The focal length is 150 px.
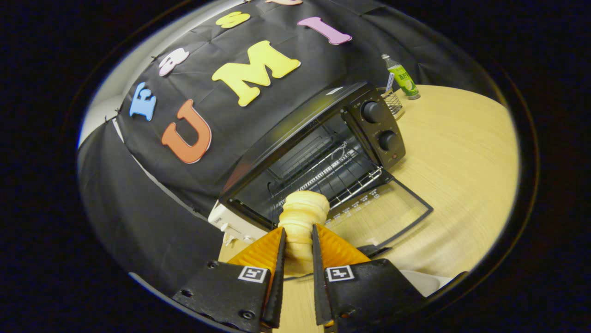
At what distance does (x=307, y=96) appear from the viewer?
0.568m

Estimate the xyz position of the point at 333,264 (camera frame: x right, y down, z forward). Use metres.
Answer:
(0.021, 0.065, 0.075)

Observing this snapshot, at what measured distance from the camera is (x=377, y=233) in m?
0.204

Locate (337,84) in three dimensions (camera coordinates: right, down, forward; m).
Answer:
(0.170, -0.444, 0.546)

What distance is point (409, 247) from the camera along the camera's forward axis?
14.9 centimetres

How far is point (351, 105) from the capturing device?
188 mm

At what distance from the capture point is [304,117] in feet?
0.797

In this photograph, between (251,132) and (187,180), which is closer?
(251,132)

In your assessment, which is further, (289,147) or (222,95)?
(222,95)

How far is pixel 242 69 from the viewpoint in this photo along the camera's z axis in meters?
0.493

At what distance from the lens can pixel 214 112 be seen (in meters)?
0.569

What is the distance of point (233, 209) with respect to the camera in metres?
0.243

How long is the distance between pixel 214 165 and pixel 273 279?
2.455ft

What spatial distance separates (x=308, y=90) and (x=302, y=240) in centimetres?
64.1

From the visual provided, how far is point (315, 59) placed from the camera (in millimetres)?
484

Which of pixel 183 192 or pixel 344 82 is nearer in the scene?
pixel 344 82

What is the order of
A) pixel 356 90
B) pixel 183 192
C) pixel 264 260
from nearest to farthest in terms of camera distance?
pixel 264 260 < pixel 356 90 < pixel 183 192

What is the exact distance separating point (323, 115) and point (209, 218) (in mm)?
374

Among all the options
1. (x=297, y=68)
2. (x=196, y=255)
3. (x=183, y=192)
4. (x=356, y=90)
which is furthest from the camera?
(x=183, y=192)

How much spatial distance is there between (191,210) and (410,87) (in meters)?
1.266

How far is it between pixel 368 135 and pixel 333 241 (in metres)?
0.182

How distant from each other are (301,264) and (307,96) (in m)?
0.652

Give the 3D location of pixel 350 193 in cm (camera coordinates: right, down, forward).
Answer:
(9.6, 4.5, 27.0)
